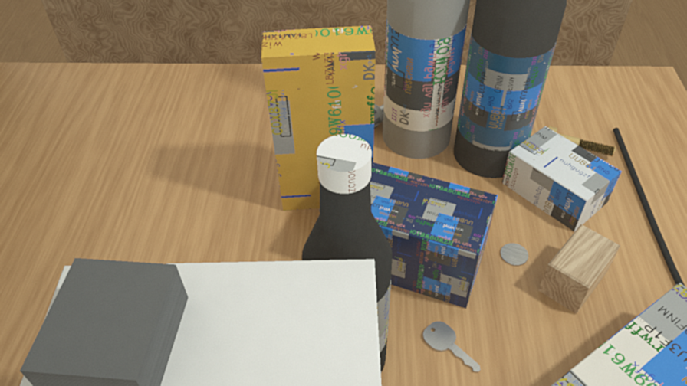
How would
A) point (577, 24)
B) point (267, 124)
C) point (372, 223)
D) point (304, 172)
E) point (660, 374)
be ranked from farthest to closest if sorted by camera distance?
1. point (577, 24)
2. point (267, 124)
3. point (304, 172)
4. point (660, 374)
5. point (372, 223)

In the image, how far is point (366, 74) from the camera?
495 millimetres

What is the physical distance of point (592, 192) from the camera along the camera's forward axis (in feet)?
1.831

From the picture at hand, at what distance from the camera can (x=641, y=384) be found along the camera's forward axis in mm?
420

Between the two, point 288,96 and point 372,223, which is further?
point 288,96

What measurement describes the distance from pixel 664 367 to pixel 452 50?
1.039ft

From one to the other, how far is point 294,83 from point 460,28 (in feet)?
0.557

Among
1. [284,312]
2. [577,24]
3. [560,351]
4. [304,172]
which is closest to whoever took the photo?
[284,312]

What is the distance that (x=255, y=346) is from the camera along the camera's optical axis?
316 millimetres

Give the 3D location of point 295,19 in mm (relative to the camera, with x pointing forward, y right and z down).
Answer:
(958, -76, -275)

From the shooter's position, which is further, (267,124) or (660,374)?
(267,124)

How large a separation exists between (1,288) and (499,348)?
1.469 feet

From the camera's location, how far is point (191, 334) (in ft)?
1.057

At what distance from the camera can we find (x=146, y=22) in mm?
973

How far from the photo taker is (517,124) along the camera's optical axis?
0.584 meters

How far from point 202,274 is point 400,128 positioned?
34.0cm

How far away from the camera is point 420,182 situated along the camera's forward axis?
0.527 m

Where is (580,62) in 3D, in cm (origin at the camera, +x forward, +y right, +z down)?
(99.6, 38.9, -21.5)

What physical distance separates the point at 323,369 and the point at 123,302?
10.6cm

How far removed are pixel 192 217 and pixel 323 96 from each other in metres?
0.198

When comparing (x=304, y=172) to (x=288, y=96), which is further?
(x=304, y=172)

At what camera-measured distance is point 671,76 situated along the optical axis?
0.749 m

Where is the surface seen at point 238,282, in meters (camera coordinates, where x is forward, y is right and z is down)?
(0.344, -0.060, 0.051)
